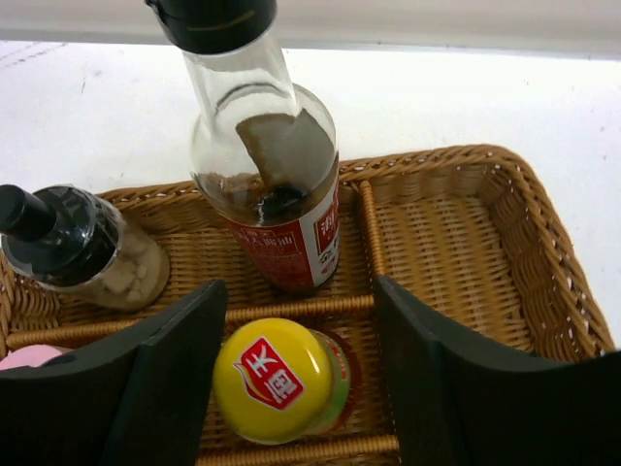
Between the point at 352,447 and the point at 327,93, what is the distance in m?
0.319

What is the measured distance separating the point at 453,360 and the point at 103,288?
0.239m

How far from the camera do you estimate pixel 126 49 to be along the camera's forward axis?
1.431ft

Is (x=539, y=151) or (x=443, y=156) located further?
(x=539, y=151)

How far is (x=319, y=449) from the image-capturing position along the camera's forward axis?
0.218m

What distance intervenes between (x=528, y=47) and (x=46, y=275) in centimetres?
48.5

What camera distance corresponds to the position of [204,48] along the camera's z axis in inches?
3.73

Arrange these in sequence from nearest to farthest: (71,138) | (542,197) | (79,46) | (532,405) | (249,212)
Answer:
(532,405)
(249,212)
(542,197)
(71,138)
(79,46)

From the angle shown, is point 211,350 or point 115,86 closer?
point 211,350

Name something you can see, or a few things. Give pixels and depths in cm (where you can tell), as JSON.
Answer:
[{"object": "yellow-capped bottle", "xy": [277, 380]}, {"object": "tall bottle", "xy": [277, 185], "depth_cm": 14.5}]

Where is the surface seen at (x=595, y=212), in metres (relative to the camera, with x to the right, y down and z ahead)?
(0.242, -0.021, 0.323)

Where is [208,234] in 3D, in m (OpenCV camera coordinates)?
(-0.089, -0.002, 0.328)

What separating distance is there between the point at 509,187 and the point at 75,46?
0.493 m

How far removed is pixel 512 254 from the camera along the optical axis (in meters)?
0.292

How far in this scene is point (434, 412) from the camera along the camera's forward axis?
0.255 feet

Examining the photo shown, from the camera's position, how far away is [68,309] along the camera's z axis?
311 mm

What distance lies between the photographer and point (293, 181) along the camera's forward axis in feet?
0.476

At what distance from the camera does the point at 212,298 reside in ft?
0.430
